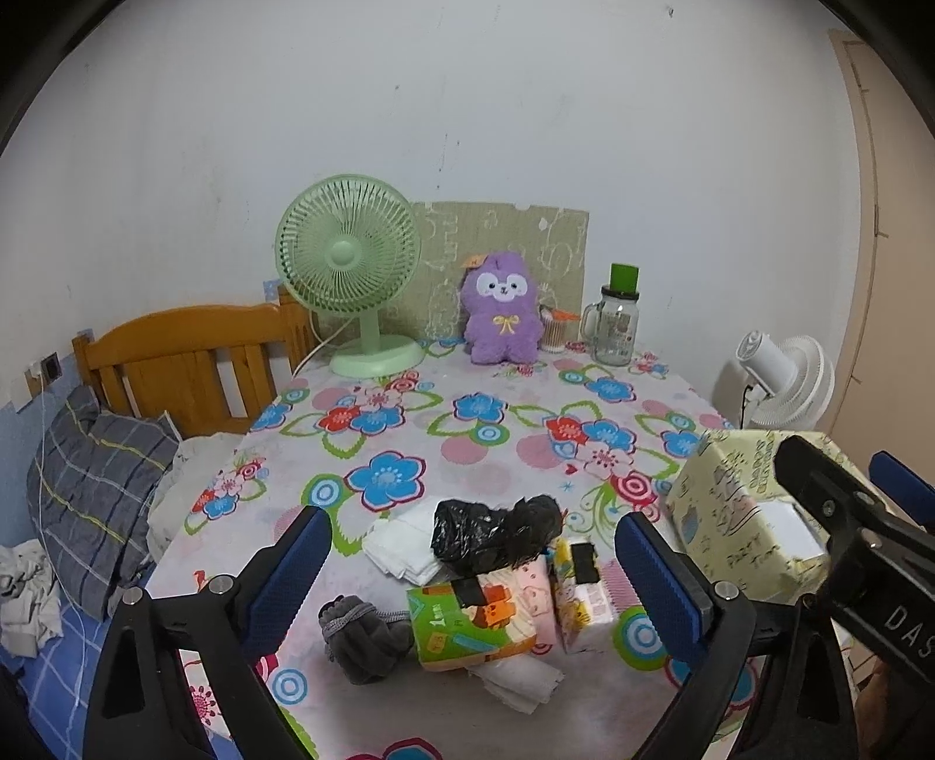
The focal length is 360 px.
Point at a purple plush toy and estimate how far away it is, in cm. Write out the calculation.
Pixel: (498, 291)
Edges: (468, 312), (537, 305)
Size in the image = √((537 − 468)² + (312 − 305)²) = 69 px
Real size ≈ 12.3 cm
Distance from the camera = focal length × real size / size in the image = 360 × 12.3 / 69 = 64.2 cm
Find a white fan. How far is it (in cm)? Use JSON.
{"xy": [777, 368], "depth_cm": 60.0}
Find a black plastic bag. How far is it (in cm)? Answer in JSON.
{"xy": [475, 539], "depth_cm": 21.8}
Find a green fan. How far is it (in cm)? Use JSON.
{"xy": [345, 238], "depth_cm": 42.2}
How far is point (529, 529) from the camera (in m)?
0.226
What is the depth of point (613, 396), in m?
0.522
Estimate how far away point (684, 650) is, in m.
0.058
